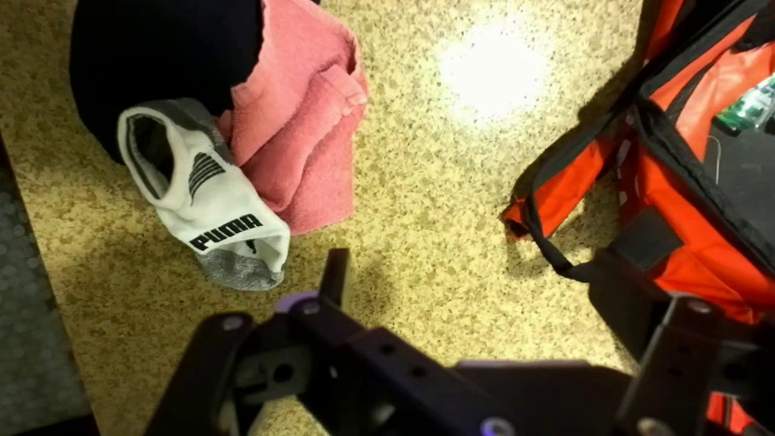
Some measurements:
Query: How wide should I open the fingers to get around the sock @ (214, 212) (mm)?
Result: ~66 millimetres
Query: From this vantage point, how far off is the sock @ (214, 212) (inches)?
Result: ~12.4 inches
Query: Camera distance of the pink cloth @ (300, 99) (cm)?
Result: ~32.5 centimetres
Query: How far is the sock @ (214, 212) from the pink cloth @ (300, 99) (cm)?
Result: ~10.3 centimetres
